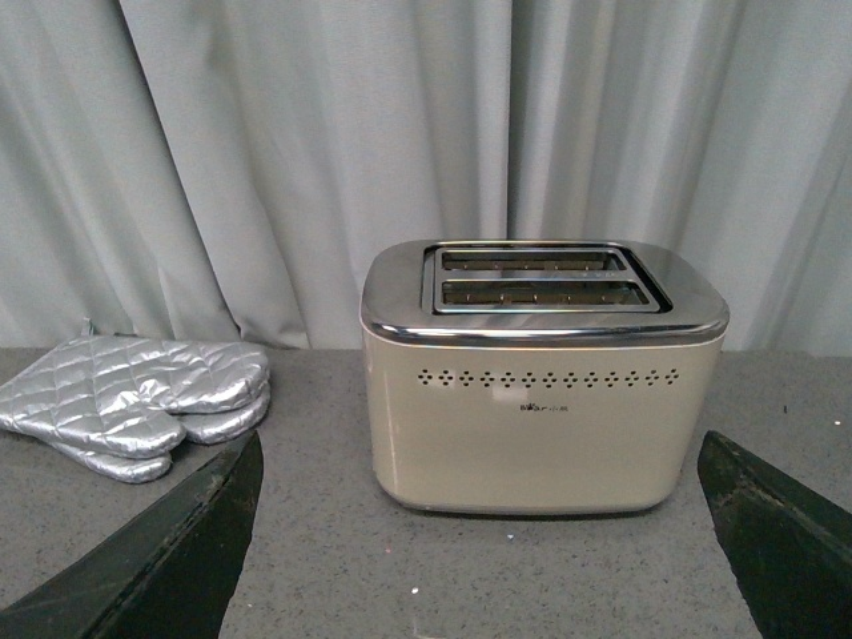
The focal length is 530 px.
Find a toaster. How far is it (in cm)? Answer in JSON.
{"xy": [545, 381], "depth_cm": 34.0}
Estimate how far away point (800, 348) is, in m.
0.656
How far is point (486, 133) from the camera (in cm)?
50.8
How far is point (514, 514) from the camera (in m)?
0.426
